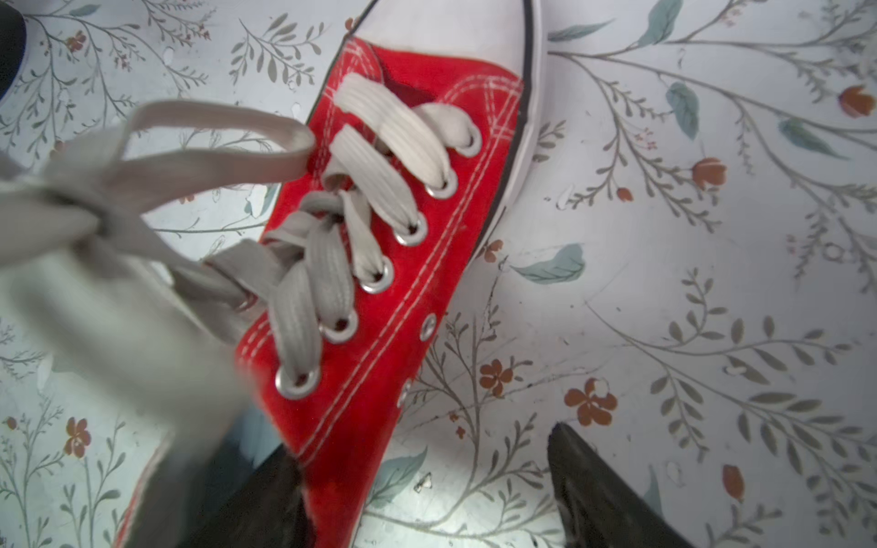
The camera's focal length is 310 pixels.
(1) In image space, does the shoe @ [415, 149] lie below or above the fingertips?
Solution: above
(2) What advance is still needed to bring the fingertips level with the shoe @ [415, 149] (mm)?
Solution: ~36 millimeters
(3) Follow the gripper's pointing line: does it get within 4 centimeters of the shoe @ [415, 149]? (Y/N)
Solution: N
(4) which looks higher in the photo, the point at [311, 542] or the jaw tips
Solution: the jaw tips
